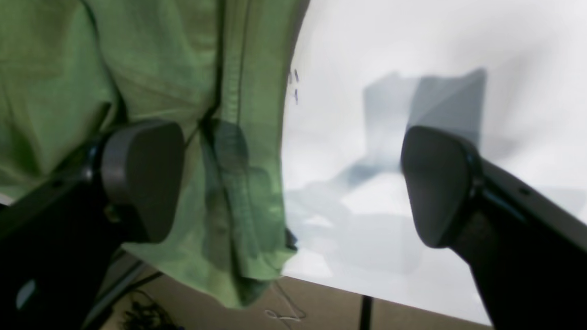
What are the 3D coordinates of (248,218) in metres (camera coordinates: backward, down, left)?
(-0.122, 0.023, 0.020)

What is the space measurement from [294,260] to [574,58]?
149mm

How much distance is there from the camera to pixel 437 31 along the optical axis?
0.094 m

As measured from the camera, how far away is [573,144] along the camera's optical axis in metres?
0.097

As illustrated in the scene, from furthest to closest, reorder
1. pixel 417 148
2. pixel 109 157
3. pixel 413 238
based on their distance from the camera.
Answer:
1. pixel 413 238
2. pixel 417 148
3. pixel 109 157

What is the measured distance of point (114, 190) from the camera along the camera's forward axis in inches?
2.56

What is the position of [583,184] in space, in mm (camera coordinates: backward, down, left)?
(-101, 7, -106)

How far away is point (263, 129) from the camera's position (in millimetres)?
106

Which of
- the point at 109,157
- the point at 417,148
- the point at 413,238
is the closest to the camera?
the point at 109,157

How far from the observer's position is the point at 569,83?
3.52 inches

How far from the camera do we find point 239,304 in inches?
5.69

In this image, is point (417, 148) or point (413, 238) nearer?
point (417, 148)

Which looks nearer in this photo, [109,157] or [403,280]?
[109,157]

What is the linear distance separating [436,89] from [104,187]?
108mm

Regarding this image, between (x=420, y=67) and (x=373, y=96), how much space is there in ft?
0.062

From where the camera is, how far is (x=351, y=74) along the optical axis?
0.359 feet

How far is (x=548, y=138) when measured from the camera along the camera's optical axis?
9.8 cm

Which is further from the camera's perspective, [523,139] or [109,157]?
[523,139]

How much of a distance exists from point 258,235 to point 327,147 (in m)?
0.050

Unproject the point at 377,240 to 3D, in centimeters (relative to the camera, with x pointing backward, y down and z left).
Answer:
(-14.2, 3.8, -4.2)

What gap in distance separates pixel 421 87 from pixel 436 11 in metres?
0.025

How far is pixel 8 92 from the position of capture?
126 millimetres

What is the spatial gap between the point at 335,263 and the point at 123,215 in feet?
0.390
